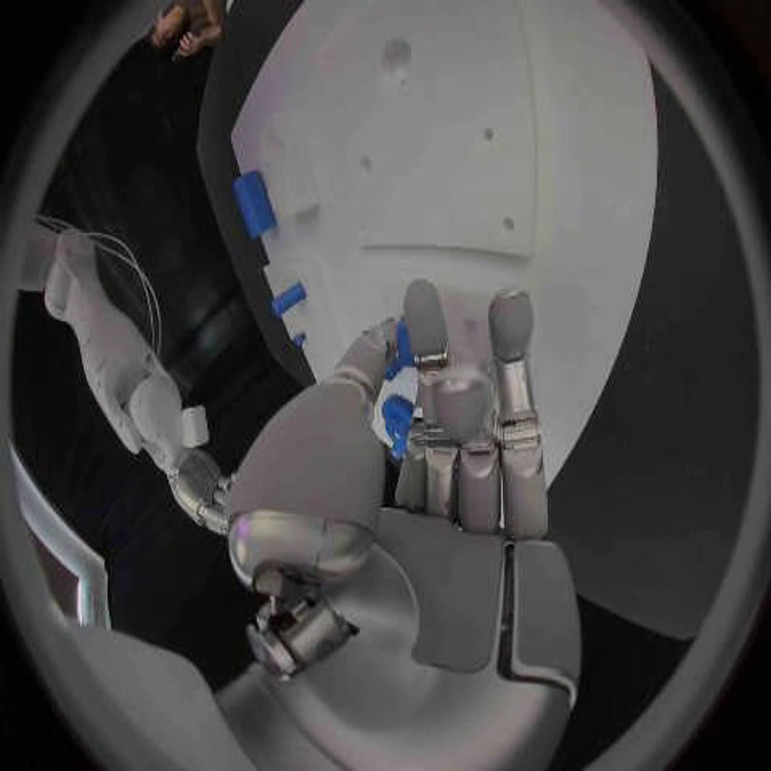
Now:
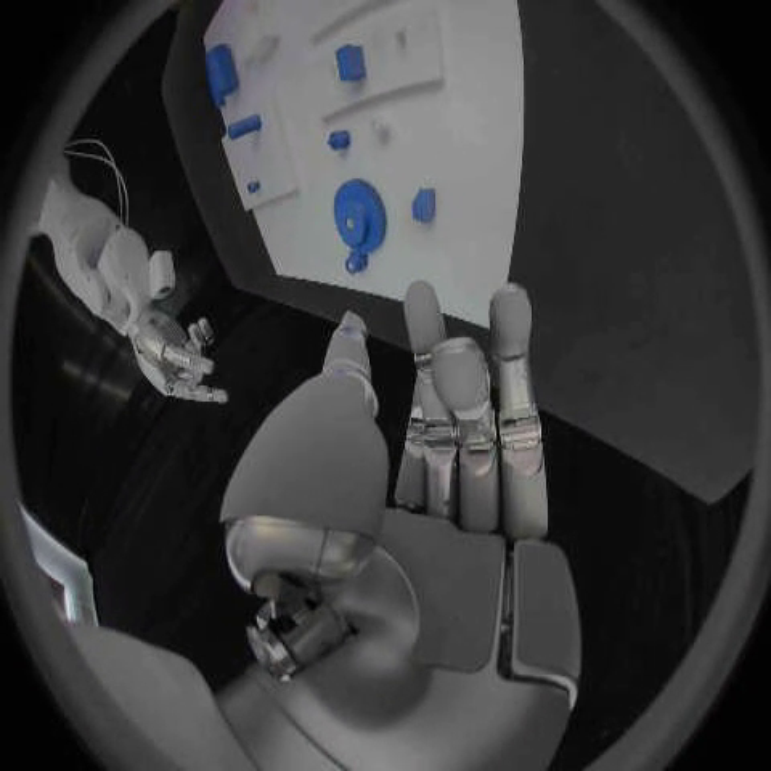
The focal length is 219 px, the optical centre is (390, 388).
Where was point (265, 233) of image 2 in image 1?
[310, 360]
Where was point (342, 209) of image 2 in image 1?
[392, 422]
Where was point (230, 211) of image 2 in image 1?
[272, 313]
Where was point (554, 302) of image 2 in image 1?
[562, 534]
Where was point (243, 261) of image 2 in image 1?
[284, 353]
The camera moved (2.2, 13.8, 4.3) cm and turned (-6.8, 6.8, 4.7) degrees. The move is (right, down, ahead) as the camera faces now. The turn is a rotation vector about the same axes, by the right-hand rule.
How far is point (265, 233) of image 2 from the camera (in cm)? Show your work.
Same point in image 1: (310, 360)
Lens distortion: too large to triangulate
Depth ≈ 29.1 cm
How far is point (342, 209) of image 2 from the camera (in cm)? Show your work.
Same point in image 1: (392, 422)
Lens distortion: too large to triangulate
Depth ≈ 17.8 cm
